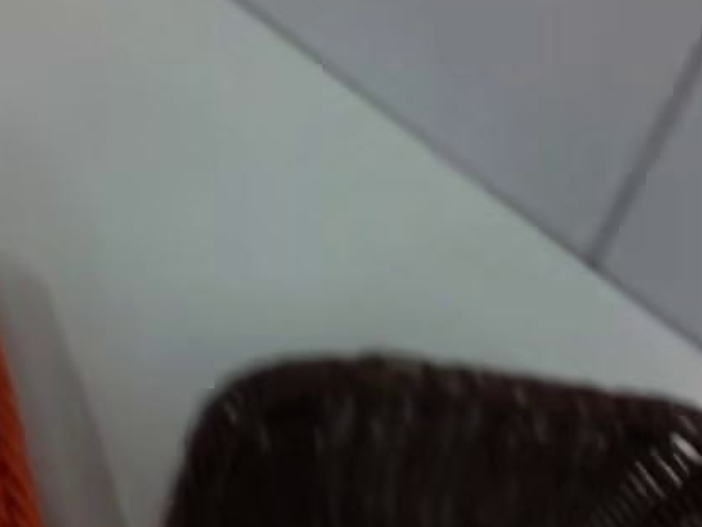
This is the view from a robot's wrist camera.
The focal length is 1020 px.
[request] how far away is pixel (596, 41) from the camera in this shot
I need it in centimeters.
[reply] 47.0
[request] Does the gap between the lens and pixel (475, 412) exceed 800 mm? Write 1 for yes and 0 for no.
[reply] 0
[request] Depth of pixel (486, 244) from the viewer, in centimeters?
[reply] 54.2
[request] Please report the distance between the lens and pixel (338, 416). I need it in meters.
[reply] 0.360
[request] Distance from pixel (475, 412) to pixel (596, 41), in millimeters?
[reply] 200
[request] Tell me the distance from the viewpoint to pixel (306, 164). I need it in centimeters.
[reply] 56.3
